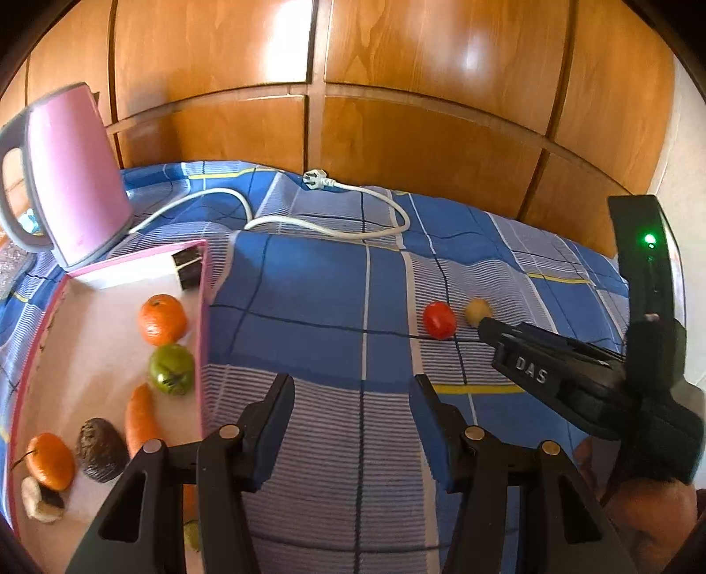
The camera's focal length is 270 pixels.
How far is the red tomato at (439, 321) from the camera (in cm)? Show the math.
Real span ≈ 3.0 cm
Edges: (433, 302), (445, 338)
Span in the image = √((445 − 433)² + (338 − 302)²) = 38 px
Depth = focal length × real span ÷ span in the image = 270 × 3.0 ÷ 38 = 21.3 cm
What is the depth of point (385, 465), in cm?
13.8
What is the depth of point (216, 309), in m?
0.200
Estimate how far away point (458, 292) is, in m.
0.244
